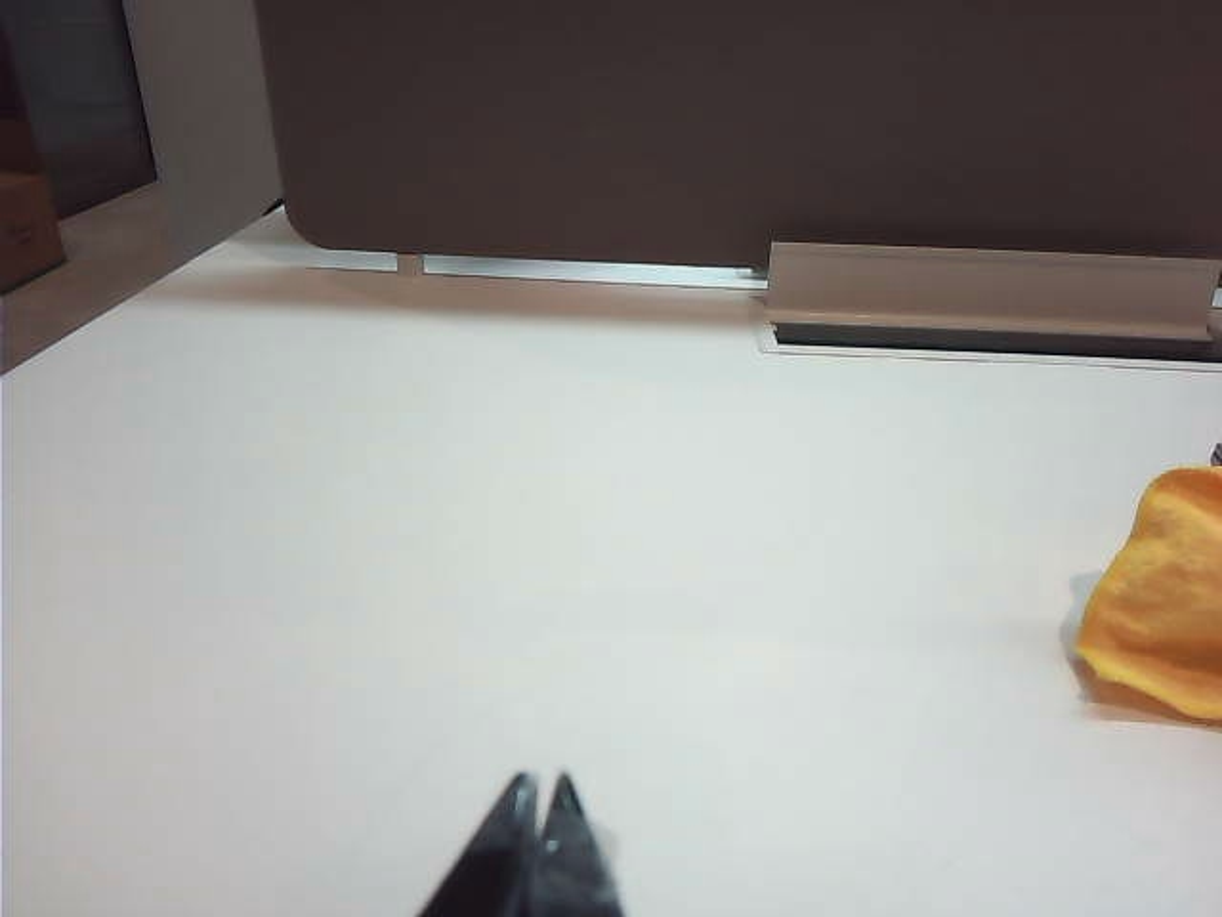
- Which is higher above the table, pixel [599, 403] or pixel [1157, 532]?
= pixel [1157, 532]
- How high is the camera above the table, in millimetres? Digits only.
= 237
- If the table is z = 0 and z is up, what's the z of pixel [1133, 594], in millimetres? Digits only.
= 26
